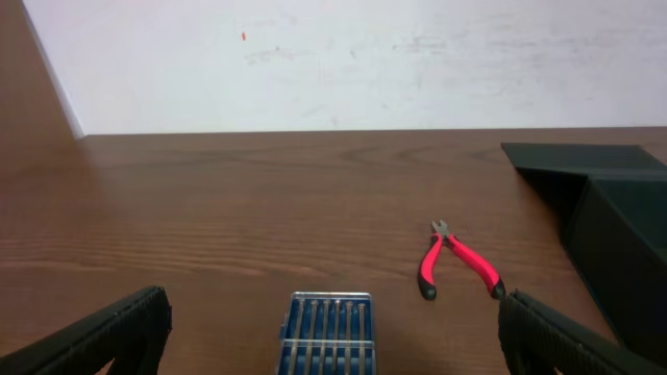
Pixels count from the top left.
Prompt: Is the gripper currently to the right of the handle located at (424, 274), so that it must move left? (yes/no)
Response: no

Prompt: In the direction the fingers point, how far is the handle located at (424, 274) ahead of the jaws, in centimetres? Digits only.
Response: 16.9

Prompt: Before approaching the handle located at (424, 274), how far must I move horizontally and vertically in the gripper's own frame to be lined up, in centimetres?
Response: right: 8.0, then down: 13.2

